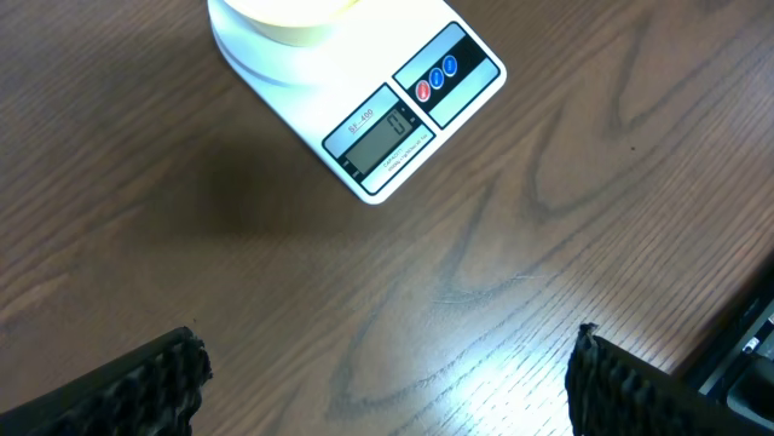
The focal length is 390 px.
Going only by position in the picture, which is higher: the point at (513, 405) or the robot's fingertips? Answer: the robot's fingertips
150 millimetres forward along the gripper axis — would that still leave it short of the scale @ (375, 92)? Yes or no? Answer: yes
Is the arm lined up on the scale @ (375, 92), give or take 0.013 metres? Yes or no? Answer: no
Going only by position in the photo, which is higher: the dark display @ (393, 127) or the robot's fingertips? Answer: the dark display @ (393, 127)
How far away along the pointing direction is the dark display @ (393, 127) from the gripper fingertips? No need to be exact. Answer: 0.22 metres
